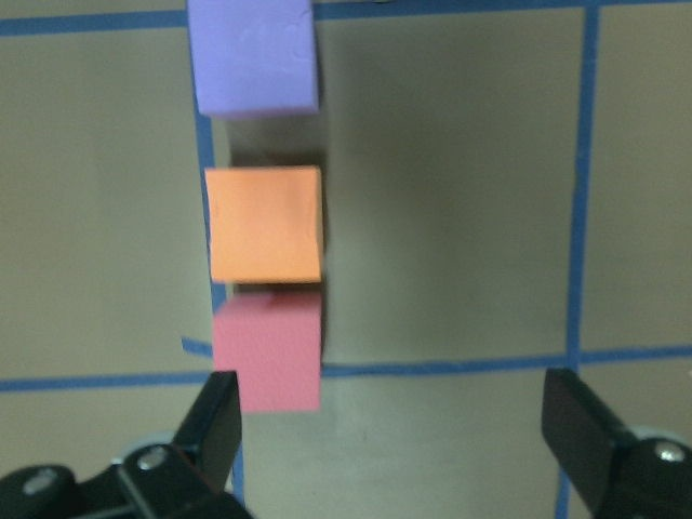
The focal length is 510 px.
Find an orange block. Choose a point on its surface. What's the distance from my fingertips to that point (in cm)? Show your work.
Where the fingertips would meet: pixel (391, 380), depth: about 15.9 cm
Orange block: pixel (265, 210), depth: about 27.4 cm
Ahead = object depth - fingertip depth = 27.4 - 15.9 = 11.5 cm
Right of the fingertips: about -6.0 cm
Down from the fingertips: about -6.4 cm
Total distance = sqrt(ahead^2 + right^2 + down^2) = sqrt(11.5^2 + (-6.0)^2 + (-6.4)^2) = 14.5 cm
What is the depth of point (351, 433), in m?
0.360
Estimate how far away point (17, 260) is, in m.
0.326
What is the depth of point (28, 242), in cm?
32.4
